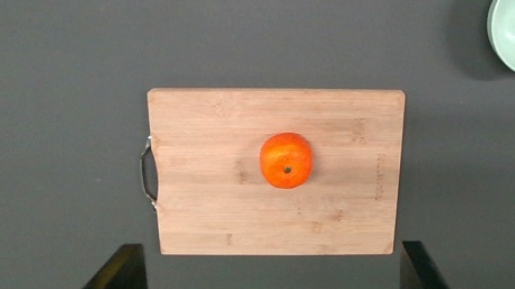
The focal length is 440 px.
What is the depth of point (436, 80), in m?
0.575
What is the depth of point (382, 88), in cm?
57.6
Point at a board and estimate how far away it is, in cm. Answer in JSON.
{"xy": [210, 169], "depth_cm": 58.6}
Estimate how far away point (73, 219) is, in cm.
60.9
